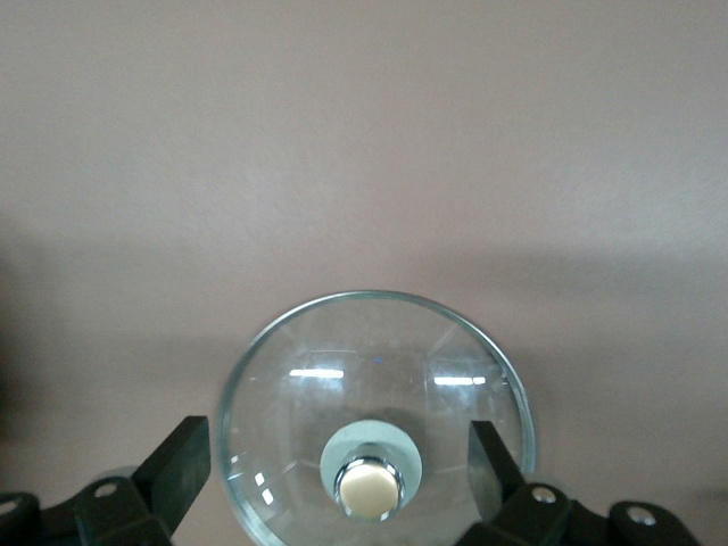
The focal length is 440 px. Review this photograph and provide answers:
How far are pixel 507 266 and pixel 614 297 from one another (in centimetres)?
8.0

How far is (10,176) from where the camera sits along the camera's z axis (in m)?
0.333

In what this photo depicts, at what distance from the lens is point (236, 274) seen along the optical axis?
330 mm

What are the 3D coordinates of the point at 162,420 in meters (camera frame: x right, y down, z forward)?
(-0.162, 0.112, 0.346)

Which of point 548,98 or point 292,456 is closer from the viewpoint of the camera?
point 548,98

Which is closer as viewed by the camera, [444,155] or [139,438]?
[444,155]

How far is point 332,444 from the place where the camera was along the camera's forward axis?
0.304 m

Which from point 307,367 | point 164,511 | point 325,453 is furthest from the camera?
point 307,367

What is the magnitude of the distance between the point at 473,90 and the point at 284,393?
0.851ft

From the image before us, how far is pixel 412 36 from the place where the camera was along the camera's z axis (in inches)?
12.05

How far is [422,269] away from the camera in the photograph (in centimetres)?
32.2

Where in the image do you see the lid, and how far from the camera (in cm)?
(374, 353), 32.8 cm

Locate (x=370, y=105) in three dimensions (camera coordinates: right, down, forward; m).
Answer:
(0.002, -0.123, 0.312)

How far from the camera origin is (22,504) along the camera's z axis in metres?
0.097

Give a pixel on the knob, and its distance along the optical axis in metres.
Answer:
[372, 488], 0.280 metres

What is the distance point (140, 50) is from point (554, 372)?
0.384 m

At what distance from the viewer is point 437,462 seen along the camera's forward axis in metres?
0.333

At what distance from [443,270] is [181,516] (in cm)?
23.6

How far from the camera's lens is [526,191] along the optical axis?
0.312 m
